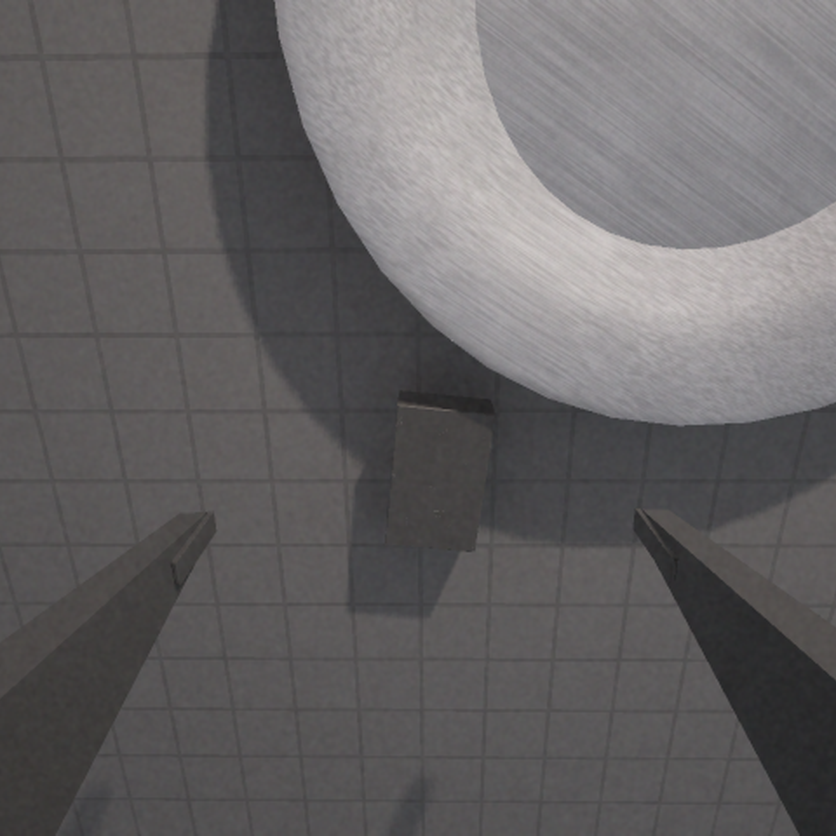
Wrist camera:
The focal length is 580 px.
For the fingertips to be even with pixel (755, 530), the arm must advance 6.0 cm.
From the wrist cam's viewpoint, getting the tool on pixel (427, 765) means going down.
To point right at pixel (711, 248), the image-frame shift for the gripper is up.
